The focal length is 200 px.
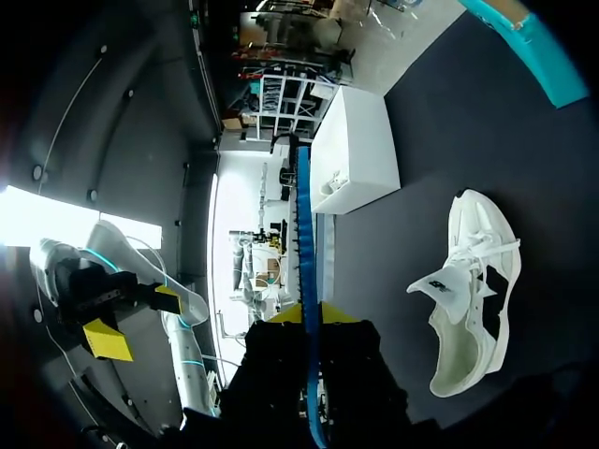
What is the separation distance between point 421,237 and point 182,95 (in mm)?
4287

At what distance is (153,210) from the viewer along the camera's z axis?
2917mm

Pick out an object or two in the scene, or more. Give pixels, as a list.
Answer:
- insole (305, 243)

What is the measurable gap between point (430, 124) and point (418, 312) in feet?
1.319

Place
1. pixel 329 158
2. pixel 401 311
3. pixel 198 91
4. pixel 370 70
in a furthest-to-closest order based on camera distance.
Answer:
1. pixel 198 91
2. pixel 370 70
3. pixel 329 158
4. pixel 401 311

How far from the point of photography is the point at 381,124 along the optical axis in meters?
0.444

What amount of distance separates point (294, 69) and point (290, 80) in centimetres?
101.0

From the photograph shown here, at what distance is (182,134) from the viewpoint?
11.463ft

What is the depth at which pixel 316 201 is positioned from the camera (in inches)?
29.65

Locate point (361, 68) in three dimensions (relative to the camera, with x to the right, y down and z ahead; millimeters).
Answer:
(703, -2358, 2082)

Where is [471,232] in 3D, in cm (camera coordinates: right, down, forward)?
(20.3, 0.3, 19.3)

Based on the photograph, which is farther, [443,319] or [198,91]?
[198,91]

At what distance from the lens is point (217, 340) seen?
13.904ft

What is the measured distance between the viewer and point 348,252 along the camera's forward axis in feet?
2.430

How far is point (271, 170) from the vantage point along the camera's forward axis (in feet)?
15.271

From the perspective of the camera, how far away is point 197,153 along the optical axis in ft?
14.147

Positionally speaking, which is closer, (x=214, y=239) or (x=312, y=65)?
(x=312, y=65)

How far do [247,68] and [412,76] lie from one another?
3.137 metres
